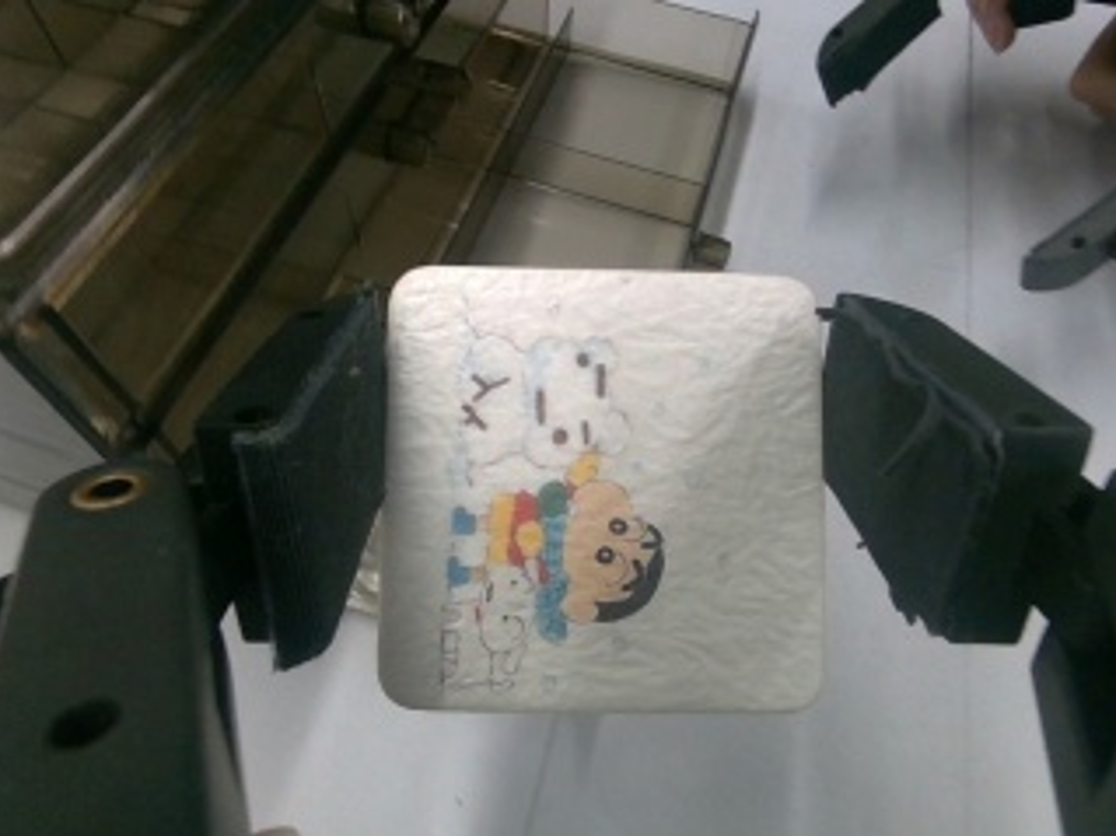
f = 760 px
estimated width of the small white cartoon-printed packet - 5.1 cm
